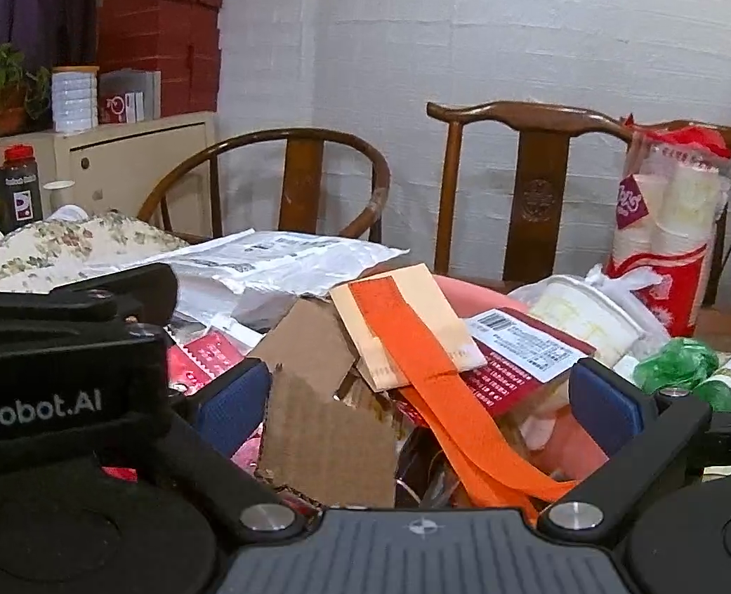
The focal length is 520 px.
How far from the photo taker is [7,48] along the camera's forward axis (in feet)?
3.729

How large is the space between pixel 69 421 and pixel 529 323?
24.2 centimetres

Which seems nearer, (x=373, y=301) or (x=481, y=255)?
(x=373, y=301)

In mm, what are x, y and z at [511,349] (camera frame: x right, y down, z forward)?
(73, 27, 257)

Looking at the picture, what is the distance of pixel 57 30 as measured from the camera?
1.347 m

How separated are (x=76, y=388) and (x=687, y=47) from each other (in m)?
1.561

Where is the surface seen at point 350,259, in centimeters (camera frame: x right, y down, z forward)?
(-1.0, -2.5, 35.6)

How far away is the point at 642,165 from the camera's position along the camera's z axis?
537mm

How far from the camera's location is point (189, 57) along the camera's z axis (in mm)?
1420

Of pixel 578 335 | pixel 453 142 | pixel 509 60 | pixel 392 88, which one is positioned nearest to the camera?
pixel 578 335

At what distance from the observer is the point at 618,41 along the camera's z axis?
117.2 cm

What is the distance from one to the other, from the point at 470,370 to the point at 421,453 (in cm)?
5.1

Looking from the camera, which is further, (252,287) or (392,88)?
(392,88)

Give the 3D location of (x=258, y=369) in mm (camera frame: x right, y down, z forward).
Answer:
(-27, 19, 131)

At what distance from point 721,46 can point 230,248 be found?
1.457 meters

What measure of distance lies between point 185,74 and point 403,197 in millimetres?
763

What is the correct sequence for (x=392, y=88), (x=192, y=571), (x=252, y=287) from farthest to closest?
(x=392, y=88), (x=252, y=287), (x=192, y=571)

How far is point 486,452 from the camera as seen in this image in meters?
0.205

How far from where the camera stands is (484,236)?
4.774 ft

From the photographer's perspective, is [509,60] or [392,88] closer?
[509,60]

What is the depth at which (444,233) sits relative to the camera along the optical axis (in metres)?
1.140

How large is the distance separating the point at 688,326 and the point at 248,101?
1.474m

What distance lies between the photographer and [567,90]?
1.260m
